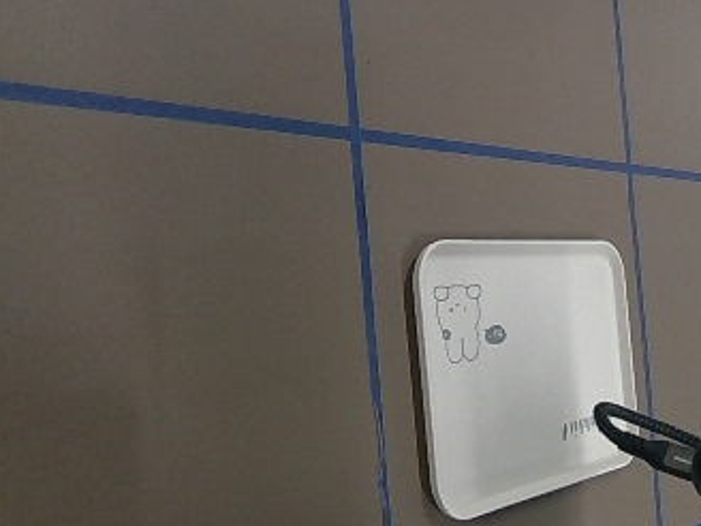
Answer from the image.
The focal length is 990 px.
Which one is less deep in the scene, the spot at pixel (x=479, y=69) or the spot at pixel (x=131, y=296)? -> The spot at pixel (x=131, y=296)
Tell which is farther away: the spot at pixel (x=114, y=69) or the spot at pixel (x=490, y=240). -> The spot at pixel (x=490, y=240)
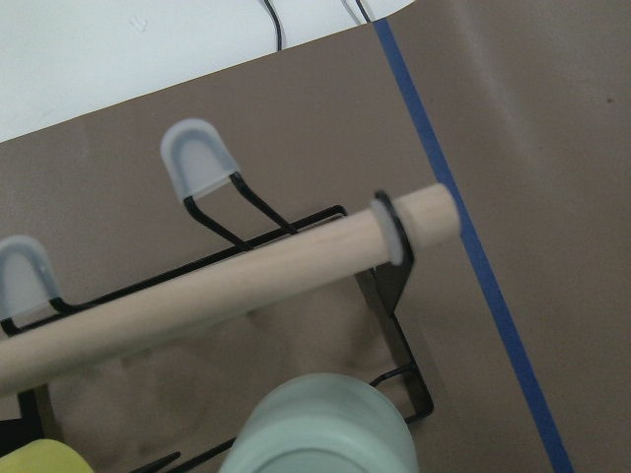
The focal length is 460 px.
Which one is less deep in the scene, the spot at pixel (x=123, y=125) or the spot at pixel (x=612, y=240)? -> The spot at pixel (x=612, y=240)
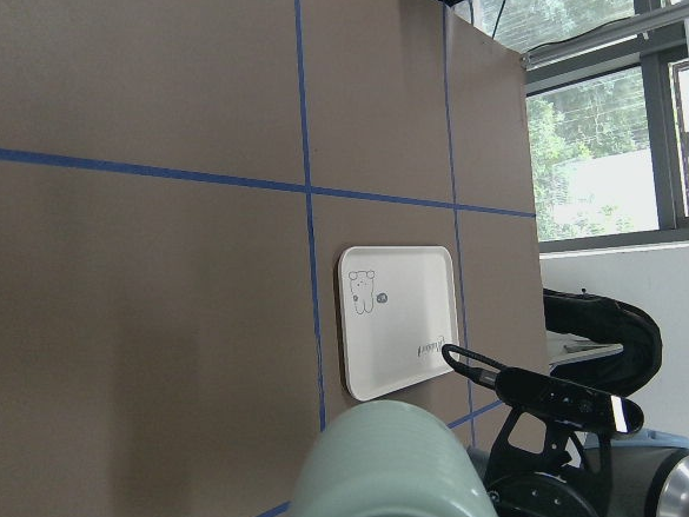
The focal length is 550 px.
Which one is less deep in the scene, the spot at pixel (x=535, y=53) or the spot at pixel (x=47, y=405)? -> The spot at pixel (x=47, y=405)
